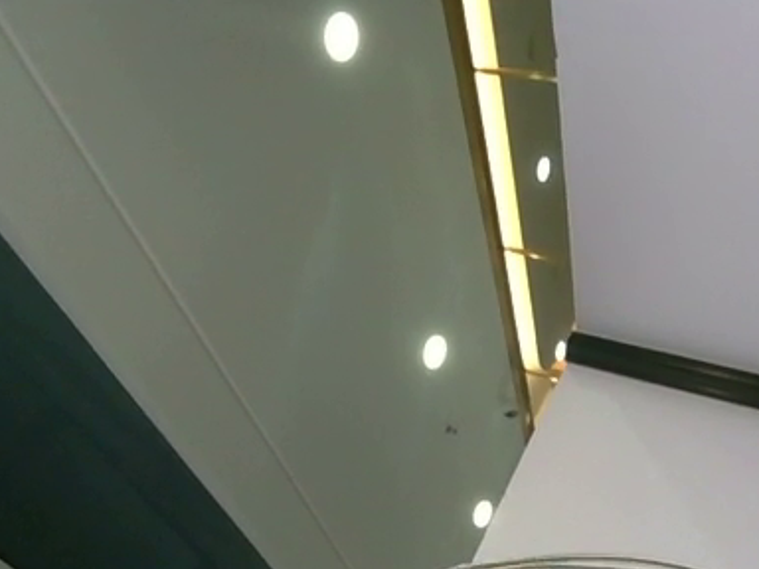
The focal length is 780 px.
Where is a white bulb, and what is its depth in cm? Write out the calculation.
Position in the image: (338, 30)
Edge pixels: (340, 12), (340, 62)
Size in the image = 62 − 12 = 50 px
Actual size ≈ 12.3 cm
Depth = focal length × actual size ÷ size in the image = 780 × 12.3 ÷ 50 = 191.9 cm
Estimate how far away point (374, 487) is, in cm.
272.7
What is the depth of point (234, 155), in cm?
180.2
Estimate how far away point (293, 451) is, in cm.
226.6
